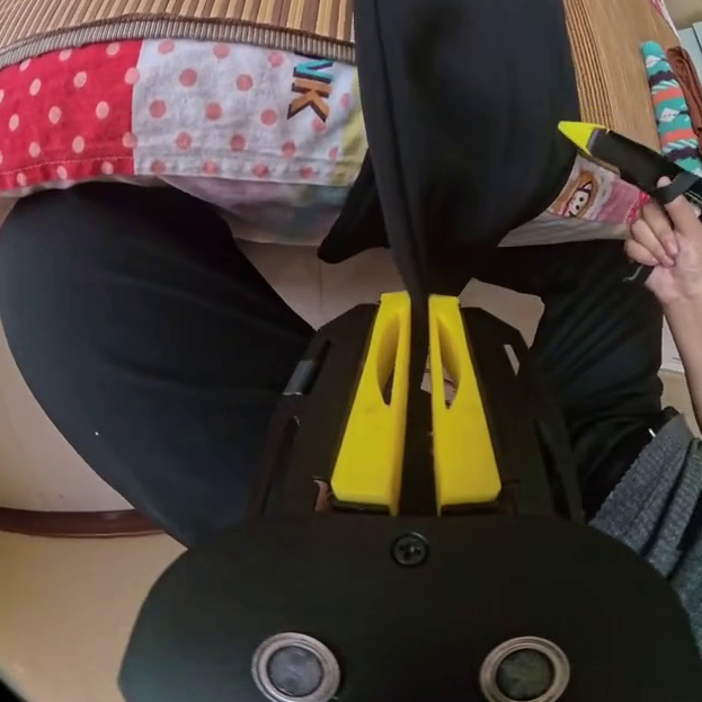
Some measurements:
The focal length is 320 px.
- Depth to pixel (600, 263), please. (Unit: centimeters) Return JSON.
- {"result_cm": 47.5}
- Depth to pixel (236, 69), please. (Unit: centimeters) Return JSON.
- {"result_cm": 14.2}
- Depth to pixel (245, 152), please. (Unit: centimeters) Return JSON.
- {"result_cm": 18.1}
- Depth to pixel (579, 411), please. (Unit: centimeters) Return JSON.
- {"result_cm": 44.3}
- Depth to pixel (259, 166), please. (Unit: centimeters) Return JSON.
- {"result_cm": 19.3}
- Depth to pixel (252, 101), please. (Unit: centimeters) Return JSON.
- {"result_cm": 15.8}
